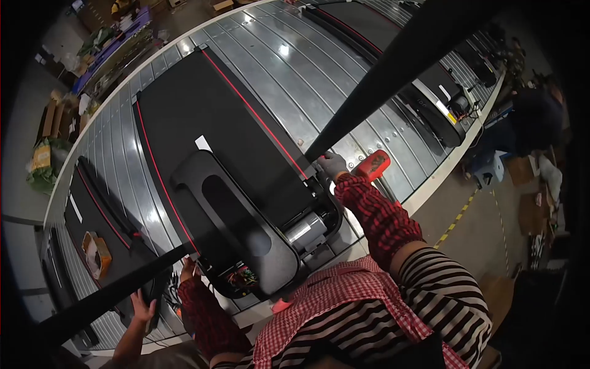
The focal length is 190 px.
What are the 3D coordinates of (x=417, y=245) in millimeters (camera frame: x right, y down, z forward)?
(215, 97, 257)

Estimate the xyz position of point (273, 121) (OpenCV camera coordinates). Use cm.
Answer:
(-5.5, -22.0, 60.0)

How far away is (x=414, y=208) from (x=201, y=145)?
0.815m

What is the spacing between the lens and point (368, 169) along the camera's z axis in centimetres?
57.1

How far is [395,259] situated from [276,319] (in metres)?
0.230

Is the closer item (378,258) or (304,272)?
(378,258)

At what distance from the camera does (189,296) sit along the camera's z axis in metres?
0.390

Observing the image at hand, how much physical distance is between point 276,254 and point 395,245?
304 millimetres

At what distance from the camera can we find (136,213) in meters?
0.624

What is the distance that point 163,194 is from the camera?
0.552 meters

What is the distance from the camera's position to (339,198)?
461mm

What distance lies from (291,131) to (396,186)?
0.443 m

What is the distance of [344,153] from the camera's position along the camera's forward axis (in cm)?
65.6

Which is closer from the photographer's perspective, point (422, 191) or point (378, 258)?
point (378, 258)

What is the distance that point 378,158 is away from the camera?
574 millimetres

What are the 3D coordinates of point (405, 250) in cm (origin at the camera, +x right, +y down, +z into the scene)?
(19.4, 10.5, 26.1)

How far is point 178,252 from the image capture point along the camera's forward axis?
20.00 inches

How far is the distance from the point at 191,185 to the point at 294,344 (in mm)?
494

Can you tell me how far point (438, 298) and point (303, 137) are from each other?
62.0 centimetres

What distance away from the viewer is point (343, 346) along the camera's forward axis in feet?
0.526
